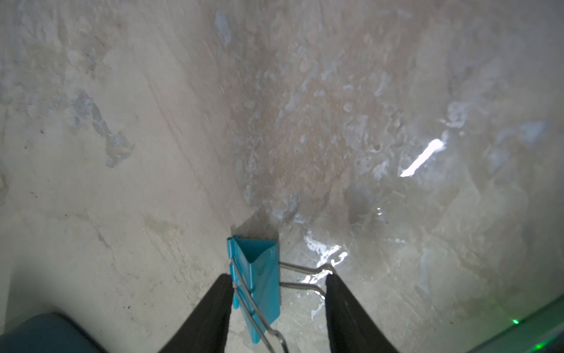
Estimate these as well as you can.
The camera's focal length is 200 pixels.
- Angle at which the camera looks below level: 70°
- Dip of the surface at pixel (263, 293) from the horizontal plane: 61°
